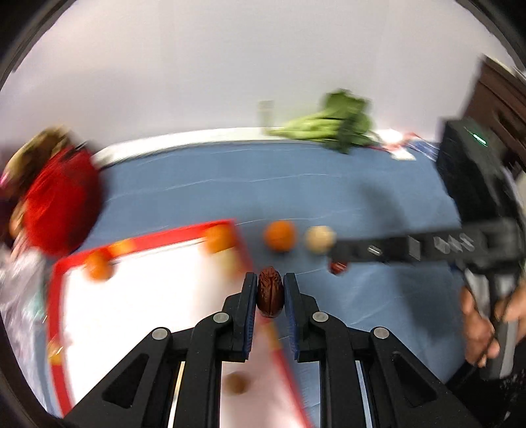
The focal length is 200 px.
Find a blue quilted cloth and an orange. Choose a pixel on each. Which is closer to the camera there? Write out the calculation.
Blue quilted cloth: at (364, 194), depth ~ 28.6 cm
Orange: at (280, 233), depth ~ 21.1 cm
Compare the depths: 21.1 < 28.6
Answer: orange
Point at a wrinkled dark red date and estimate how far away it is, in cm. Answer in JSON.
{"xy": [271, 291], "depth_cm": 10.9}
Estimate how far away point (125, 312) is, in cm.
15.9
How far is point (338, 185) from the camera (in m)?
0.29
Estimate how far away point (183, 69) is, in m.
0.23
